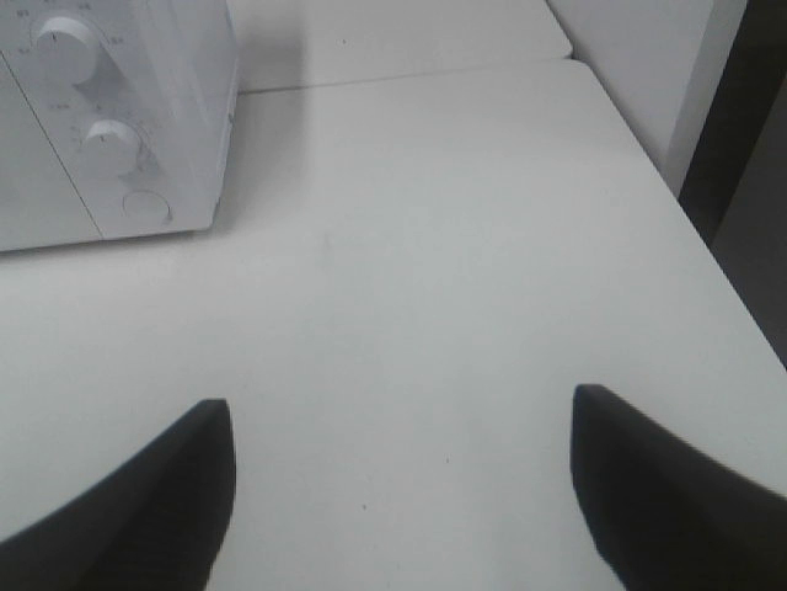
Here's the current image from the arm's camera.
You point straight at the round button at column 67, row 43 after moving twenty centimetres left and seven centimetres up.
Along where the gripper points, the separation between its tips and the round button at column 67, row 43 is thirty-three centimetres.
